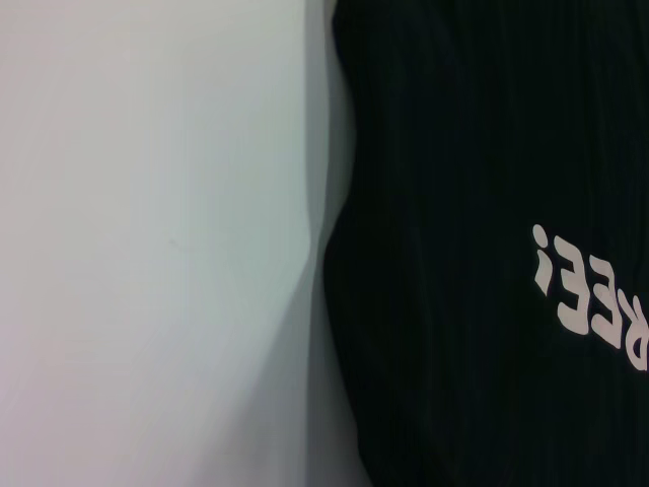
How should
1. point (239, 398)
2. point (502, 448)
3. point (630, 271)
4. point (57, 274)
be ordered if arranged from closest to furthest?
point (57, 274) → point (239, 398) → point (502, 448) → point (630, 271)

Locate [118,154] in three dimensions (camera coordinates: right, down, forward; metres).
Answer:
(-0.058, -0.027, 0.179)

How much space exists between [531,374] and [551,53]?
0.22m

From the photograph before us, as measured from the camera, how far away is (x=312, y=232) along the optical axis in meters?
0.23

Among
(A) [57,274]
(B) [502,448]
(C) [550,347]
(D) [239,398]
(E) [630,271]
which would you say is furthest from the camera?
(E) [630,271]

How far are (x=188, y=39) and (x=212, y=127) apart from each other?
1.22 inches

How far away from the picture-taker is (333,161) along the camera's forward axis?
242mm

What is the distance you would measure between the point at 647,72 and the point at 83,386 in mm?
527

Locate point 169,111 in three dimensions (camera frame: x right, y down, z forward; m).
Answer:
(-0.047, -0.043, 0.196)

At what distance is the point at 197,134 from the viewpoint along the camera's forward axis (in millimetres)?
201

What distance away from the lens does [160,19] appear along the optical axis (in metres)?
0.20

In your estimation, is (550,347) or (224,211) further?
(550,347)

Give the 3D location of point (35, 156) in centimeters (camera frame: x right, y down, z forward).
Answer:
(-7.3, -2.4, 16.3)

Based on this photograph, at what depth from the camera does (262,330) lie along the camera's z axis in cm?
19.8

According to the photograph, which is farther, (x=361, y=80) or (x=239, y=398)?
(x=361, y=80)

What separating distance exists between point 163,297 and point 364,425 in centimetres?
8.4

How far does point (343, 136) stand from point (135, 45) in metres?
0.09

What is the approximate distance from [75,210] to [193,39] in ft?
0.26

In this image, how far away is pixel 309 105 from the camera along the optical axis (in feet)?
0.79

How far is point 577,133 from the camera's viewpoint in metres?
0.40

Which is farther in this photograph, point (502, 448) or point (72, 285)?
point (502, 448)

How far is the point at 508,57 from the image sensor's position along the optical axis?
1.163 ft

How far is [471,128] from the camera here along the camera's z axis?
11.99 inches
